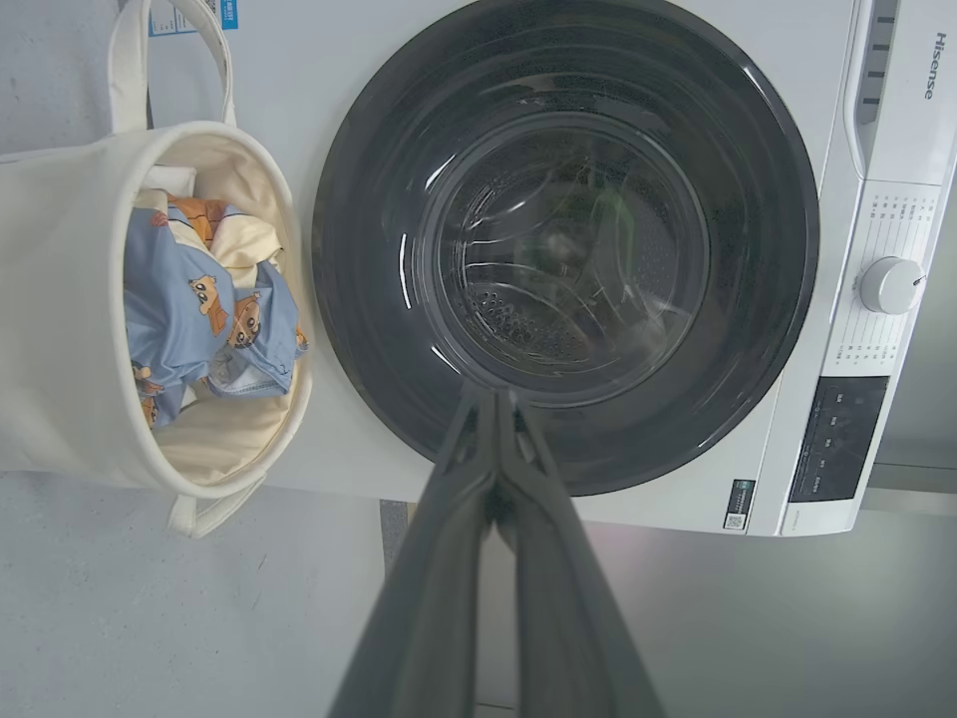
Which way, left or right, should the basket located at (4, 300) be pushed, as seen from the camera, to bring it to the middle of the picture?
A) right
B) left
A)
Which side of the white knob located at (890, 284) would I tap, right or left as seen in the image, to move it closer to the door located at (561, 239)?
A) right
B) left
A)
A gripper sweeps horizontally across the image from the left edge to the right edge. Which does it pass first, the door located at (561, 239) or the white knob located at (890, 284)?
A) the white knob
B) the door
B)
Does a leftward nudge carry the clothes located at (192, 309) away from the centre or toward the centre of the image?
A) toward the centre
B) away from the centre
B)
